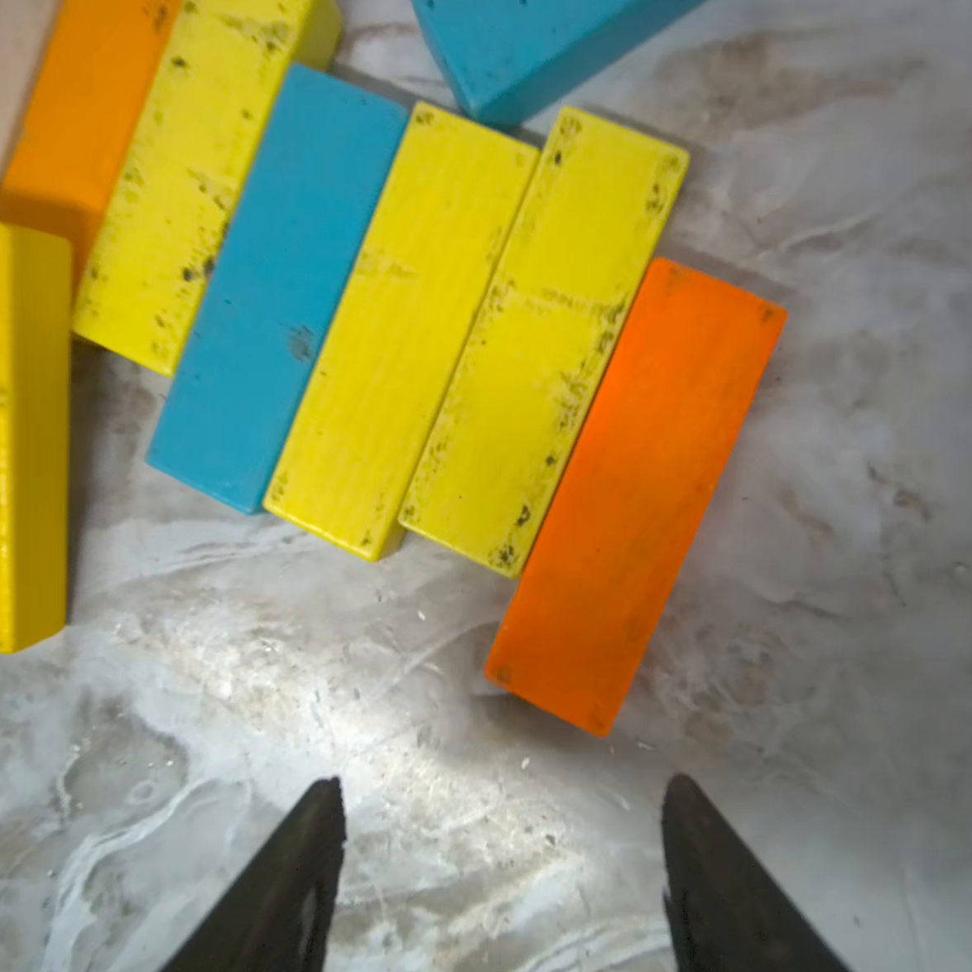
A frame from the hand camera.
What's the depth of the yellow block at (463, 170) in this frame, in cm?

12.0 cm

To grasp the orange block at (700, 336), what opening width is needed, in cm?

2.9 cm

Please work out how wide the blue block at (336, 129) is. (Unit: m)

0.029 m

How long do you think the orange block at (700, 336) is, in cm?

9.0 cm

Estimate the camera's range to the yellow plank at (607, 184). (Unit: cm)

11.6 cm

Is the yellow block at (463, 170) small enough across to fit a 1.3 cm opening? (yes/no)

no

